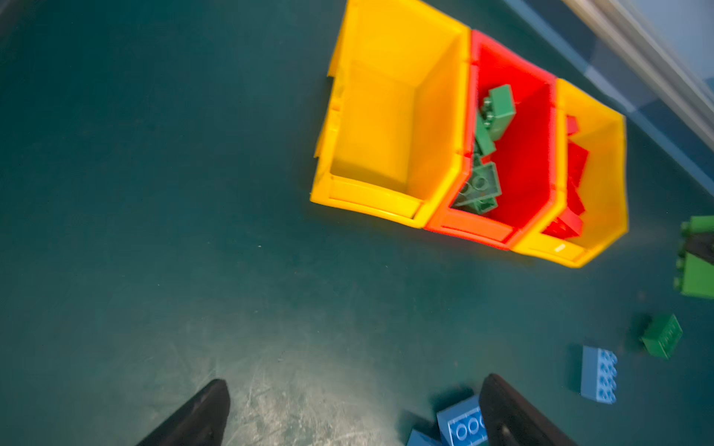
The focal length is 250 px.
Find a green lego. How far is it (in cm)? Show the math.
Position in the image: (499, 107)
Endpoints: (493, 88), (502, 134)
Apparent size = √((502 - 493)² + (134 - 88)²) = 47 px
Real size ≈ 5.3 cm
Depth = focal length · real size / apparent size = 250 · 5.3 / 47 = 28.2 cm
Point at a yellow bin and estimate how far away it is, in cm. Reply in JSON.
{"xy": [390, 144], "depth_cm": 29.0}
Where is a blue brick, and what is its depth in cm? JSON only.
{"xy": [598, 386], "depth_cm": 33.4}
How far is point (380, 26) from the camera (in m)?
0.248
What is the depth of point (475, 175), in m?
0.268
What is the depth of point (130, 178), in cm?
21.2
